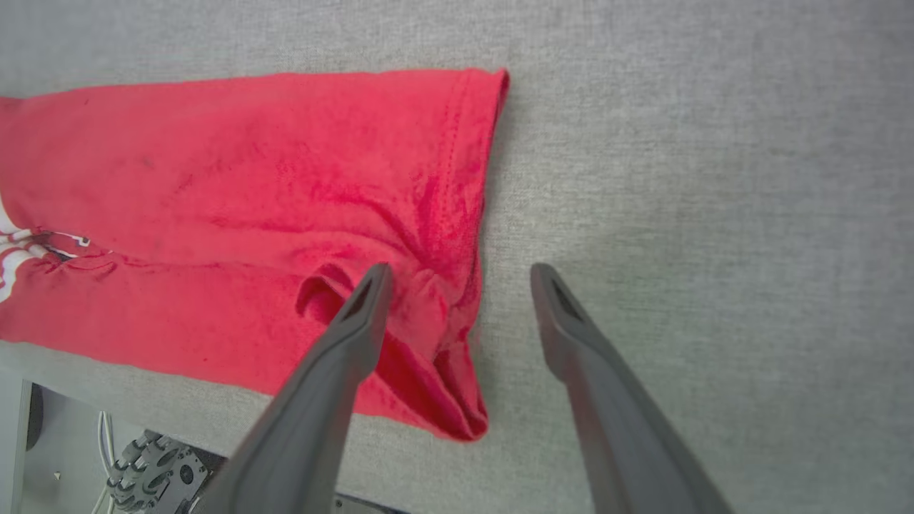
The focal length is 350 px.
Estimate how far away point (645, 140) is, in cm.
12.1
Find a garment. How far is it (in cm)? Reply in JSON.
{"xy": [250, 178], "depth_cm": 15.5}
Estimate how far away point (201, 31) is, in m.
0.18
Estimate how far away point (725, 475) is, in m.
0.12
